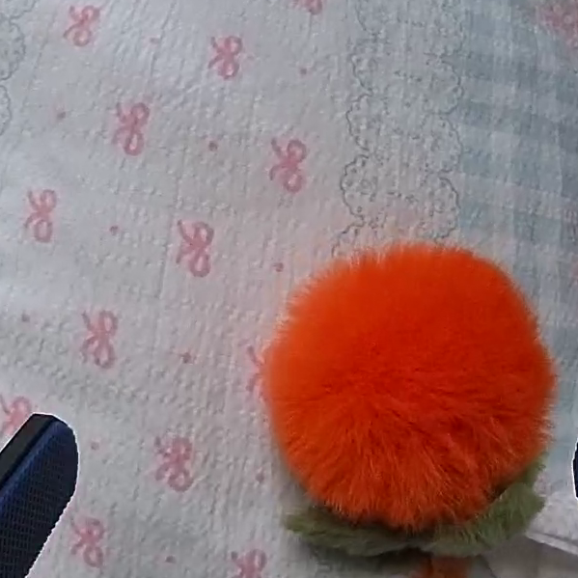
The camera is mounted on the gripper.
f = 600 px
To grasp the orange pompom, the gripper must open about 65 mm.
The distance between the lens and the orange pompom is 121 mm.
